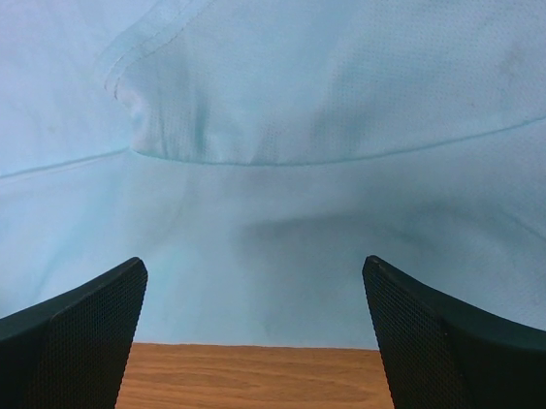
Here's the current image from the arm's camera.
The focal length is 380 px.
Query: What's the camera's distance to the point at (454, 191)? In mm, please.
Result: 156
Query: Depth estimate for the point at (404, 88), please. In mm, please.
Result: 153
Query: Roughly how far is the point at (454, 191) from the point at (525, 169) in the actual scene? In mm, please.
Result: 26
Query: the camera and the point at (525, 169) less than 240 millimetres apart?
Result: yes
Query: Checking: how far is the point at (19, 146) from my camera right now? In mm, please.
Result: 237
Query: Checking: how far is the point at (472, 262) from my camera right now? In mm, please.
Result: 160
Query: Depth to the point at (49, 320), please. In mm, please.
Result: 85
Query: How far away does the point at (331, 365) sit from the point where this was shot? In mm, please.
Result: 197
